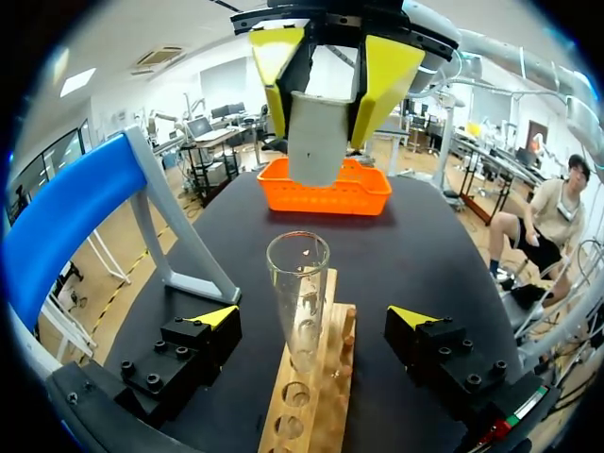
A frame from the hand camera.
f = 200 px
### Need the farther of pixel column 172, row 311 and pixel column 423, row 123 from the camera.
Pixel column 423, row 123.

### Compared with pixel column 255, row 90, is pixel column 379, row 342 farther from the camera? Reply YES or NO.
NO.

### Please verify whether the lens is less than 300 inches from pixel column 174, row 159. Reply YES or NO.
YES.

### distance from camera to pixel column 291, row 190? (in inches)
16.5 inches.

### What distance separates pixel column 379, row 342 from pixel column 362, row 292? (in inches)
3.3 inches.

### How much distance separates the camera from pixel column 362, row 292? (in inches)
11.4 inches.

